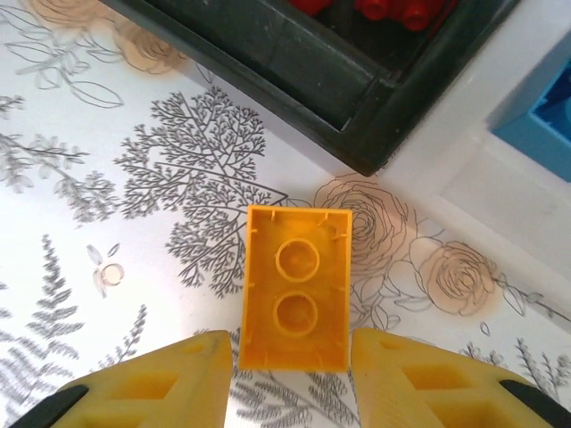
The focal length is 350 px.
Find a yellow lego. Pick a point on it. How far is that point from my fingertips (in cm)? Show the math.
Where the fingertips would meet: pixel (292, 346), depth ≈ 9.3 cm
Yellow lego: pixel (298, 247), depth ≈ 10.5 cm
Ahead = object depth - fingertip depth = 10.5 - 9.3 = 1.2 cm
Right of the fingertips ≈ 0.2 cm
Down from the fingertips ≈ -2.5 cm
Distance = sqrt(ahead^2 + right^2 + down^2) = sqrt(1.2^2 + 0.2^2 + (-2.5)^2) = 2.8 cm
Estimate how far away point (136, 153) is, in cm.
12.9
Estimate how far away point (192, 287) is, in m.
0.123
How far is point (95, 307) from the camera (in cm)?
12.0
